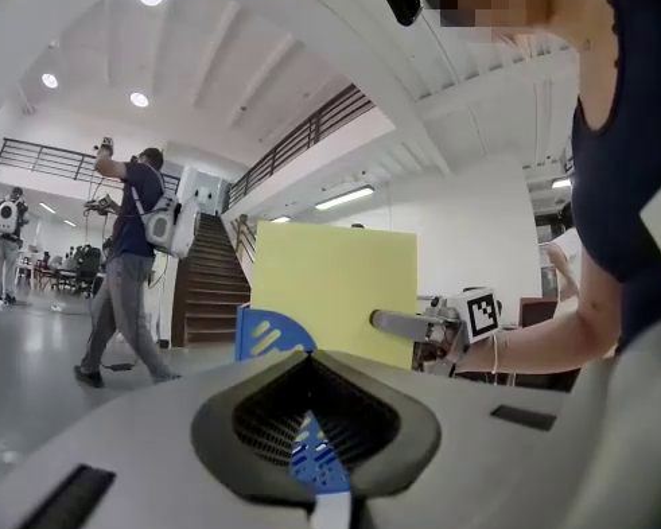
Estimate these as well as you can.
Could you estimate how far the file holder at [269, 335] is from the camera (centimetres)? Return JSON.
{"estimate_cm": 25.1}
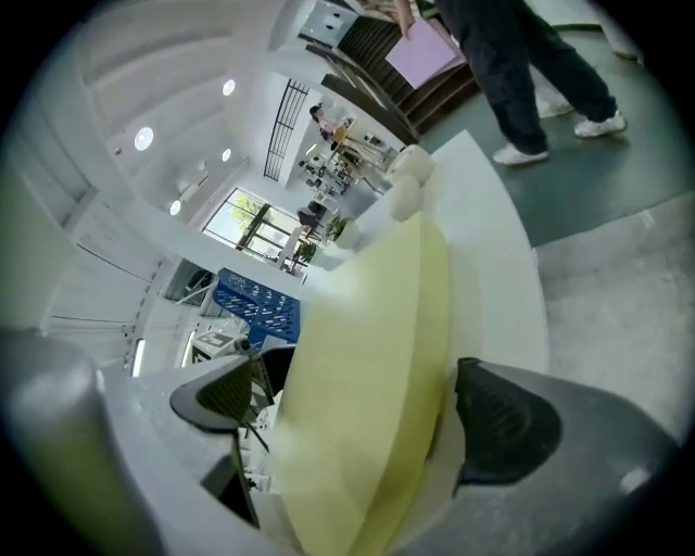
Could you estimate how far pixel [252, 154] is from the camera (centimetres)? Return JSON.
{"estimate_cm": 580.7}
